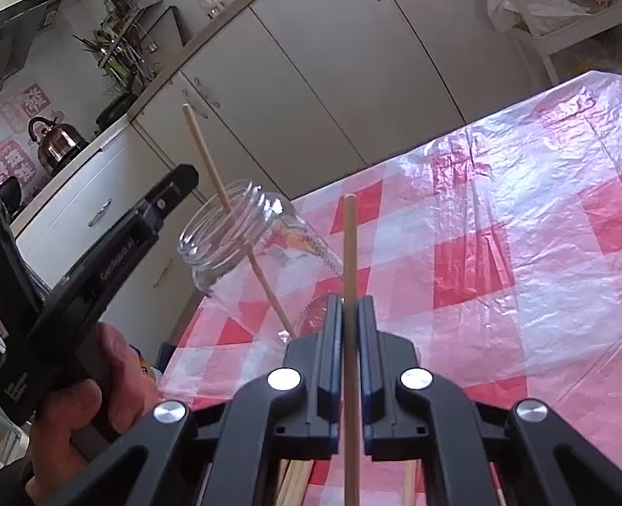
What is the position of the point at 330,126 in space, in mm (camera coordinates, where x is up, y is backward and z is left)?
(411, -1154, -59)

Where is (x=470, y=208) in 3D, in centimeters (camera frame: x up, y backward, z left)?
(3.2, -25.2, -11.7)

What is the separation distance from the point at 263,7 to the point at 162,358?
1.02 metres

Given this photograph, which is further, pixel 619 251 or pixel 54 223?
pixel 54 223

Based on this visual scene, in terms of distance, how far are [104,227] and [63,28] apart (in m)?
1.37

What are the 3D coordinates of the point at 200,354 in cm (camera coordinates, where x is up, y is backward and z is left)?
(-10.4, -35.3, 11.3)

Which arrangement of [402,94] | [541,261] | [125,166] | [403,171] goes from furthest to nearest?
[125,166] > [402,94] > [403,171] > [541,261]

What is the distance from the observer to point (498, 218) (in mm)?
227

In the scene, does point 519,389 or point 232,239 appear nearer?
point 519,389

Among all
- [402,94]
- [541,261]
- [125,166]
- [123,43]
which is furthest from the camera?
[123,43]

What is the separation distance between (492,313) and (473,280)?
0.03 metres

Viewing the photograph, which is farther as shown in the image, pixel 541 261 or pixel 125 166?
pixel 125 166

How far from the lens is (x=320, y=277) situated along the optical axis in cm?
24.0

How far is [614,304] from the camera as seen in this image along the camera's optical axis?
0.435 ft

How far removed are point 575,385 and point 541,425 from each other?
0.337 feet

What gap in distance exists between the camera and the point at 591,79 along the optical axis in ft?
0.75

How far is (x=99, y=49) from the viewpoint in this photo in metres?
1.53

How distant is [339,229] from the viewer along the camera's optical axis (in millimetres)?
352

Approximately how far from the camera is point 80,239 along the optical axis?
110.6 centimetres

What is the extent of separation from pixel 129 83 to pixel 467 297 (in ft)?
5.84

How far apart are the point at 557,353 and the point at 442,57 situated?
3.150ft

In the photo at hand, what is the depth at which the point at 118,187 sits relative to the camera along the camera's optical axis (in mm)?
1268

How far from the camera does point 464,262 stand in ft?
0.73
